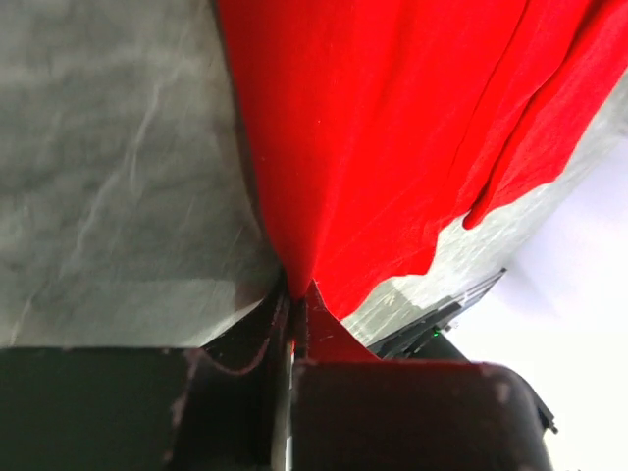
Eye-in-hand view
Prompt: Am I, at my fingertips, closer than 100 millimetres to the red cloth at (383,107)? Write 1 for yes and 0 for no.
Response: 1

